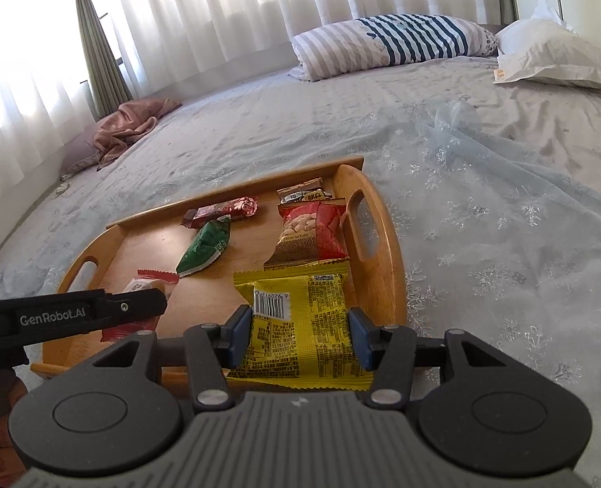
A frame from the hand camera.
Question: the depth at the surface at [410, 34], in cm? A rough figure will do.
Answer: Approximately 92 centimetres.

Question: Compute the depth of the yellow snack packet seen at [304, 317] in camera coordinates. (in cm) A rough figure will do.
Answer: 15 centimetres.

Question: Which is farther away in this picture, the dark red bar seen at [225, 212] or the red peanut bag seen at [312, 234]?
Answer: The dark red bar is farther.

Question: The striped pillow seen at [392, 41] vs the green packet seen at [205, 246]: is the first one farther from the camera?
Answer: Yes.

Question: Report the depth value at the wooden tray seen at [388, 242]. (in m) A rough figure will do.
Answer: Looks like 0.20 metres.

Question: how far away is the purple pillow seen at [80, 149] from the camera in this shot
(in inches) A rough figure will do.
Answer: 39 inches from the camera.

